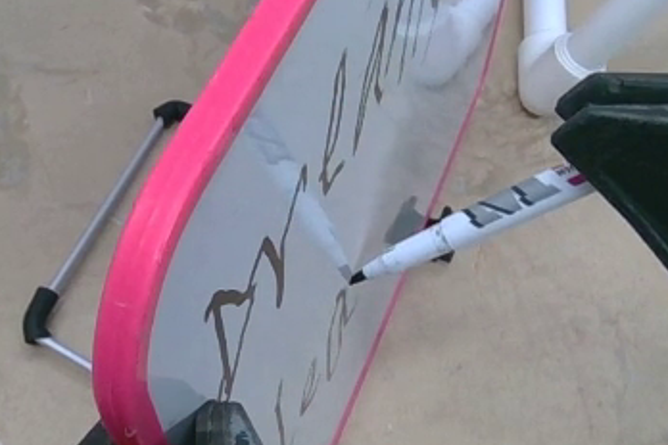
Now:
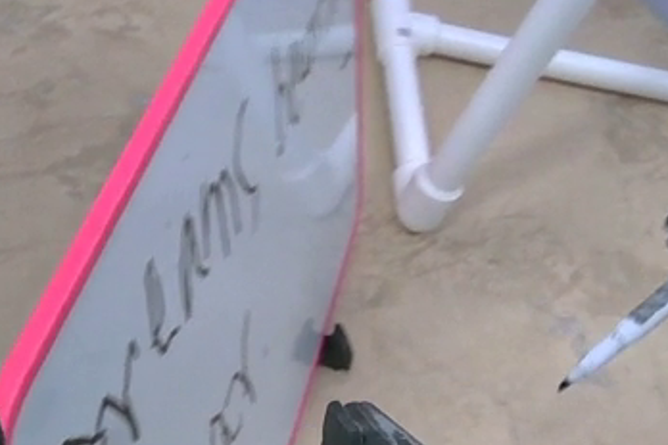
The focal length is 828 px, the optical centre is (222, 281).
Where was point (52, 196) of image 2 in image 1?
[127, 16]
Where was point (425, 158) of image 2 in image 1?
[562, 30]
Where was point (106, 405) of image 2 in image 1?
[263, 251]
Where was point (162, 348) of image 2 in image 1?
[326, 184]
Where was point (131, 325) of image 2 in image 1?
[308, 146]
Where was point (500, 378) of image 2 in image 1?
[612, 294]
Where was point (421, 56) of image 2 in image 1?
out of view
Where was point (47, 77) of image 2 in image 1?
out of view
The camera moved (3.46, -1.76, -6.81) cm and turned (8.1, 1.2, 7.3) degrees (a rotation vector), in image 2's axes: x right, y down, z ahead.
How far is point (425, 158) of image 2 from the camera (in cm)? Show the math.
Same point in image 1: (562, 30)
Lens distortion: small
Corrected for the turn = (562, 30) rotated by (-8.1, -1.2, -7.3) degrees = (505, 117)
Shift in x = 505 - 425 = 80 px
Pixels from centre = 505 - 222 = 283 px
Depth = (focal length · move right - pixels from centre · move ahead) / shift = (828 · 3.46 - 283 · (-6.81)) / 80 = (2864.88 - (-1927.23)) / 80 = 4792.11 / 80 = 59.9 cm
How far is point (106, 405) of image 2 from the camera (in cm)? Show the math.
Same point in image 1: (263, 251)
Lens distortion: small
Corrected for the turn = (263, 251) rotated by (-8.1, -1.2, -7.3) degrees = (249, 364)
Shift in x = 249 - 106 = 143 px
Pixels from centre = 249 - 222 = 27 px
Depth = (focal length · move right - pixels from centre · move ahead) / shift = (828 · 3.46 - 27 · (-6.81)) / 143 = (2864.88 - (-183.87)) / 143 = 3048.75 / 143 = 21.3 cm
